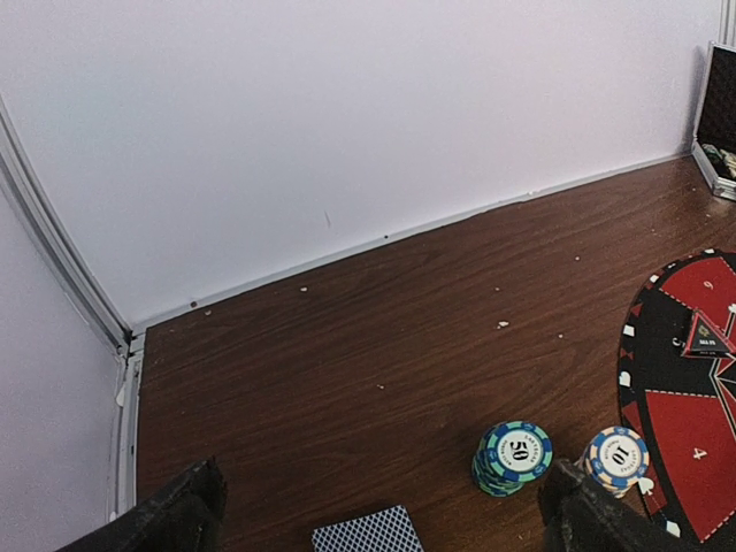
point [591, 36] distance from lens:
40.8 centimeters
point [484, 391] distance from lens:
29.6 centimeters
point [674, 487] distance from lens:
19.8 centimeters
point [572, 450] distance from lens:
24.3 centimeters
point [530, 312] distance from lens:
35.2 centimeters
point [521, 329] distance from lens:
33.8 centimeters
